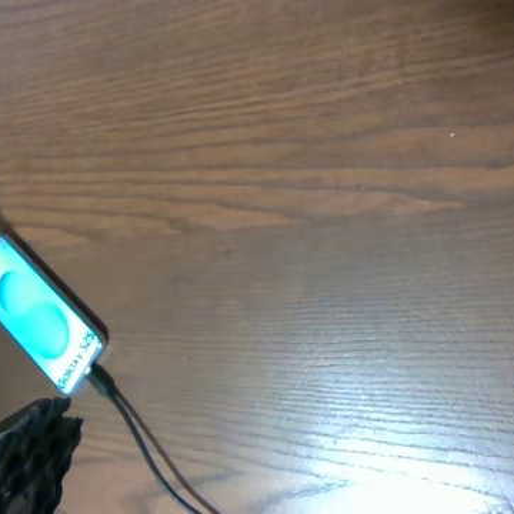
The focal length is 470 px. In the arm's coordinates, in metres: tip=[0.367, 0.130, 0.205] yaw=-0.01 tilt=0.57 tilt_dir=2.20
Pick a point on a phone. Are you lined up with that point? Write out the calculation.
Phone: pixel (50, 326)
Going straight down, the gripper lands at: (401, 314)
Offset right in the picture ≈ -0.286 m
Offset up in the picture ≈ -0.021 m
Picture right, in the arm's axes = (cos(yaw), sin(yaw)) = (cos(-0.01), sin(-0.01)) = (1.000, -0.010)
Picture up, in the arm's axes = (-sin(yaw), cos(yaw)) = (0.010, 1.000)
Move = offset right * picture right + offset up * picture up = -0.286 * (1.000, -0.010) + (-0.021) * (0.010, 1.000) = (-0.286, -0.018) m
New position = tip + move = (0.367, 0.130) + (-0.286, -0.018) = (0.081, 0.112) m
Distance to move = sqrt((-0.286)^2 + (-0.018)^2) = 0.287 m
Lined up (within 0.02 m)? 0.287 >= 0.02, so no
